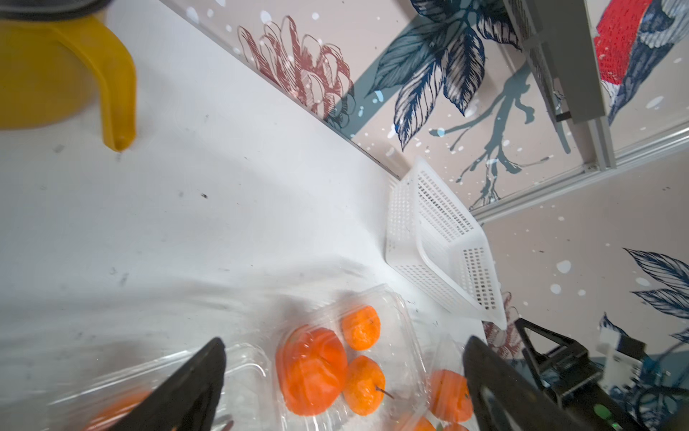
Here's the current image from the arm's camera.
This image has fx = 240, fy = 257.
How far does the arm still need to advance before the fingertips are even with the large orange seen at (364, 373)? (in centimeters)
The large orange seen at (364, 373) is 12.5 cm ahead.
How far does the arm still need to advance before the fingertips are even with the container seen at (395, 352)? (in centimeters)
The container seen at (395, 352) is 20.7 cm ahead.
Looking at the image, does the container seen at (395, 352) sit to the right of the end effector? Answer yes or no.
Yes.
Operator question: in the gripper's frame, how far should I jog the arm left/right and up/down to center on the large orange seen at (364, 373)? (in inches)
To line the gripper up with the large orange seen at (364, 373) in its own frame, it should move 1.1 in to the right and 8.9 in down.
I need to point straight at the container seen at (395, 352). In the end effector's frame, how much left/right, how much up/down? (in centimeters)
Aligning the claw with the container seen at (395, 352) in the end effector's frame takes 9.1 cm to the right and 30.6 cm down.
